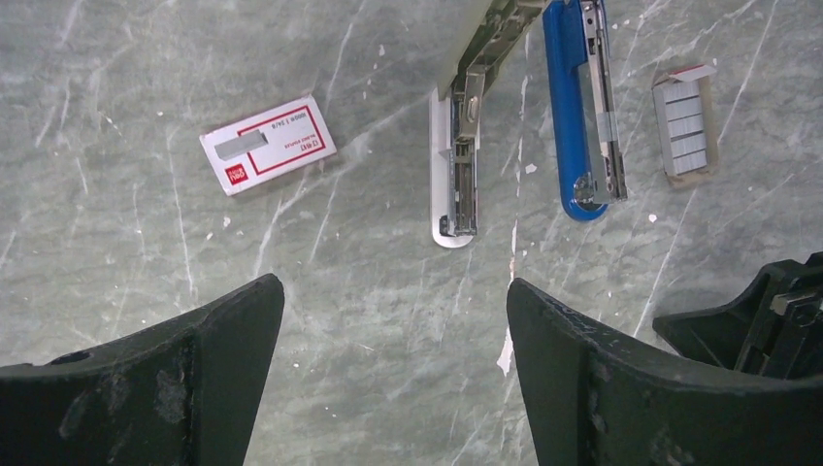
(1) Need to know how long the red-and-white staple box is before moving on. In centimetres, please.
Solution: approximately 6.9 centimeters
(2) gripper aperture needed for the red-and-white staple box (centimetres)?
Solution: approximately 3.7 centimeters
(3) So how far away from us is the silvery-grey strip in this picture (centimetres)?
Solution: approximately 23.8 centimeters
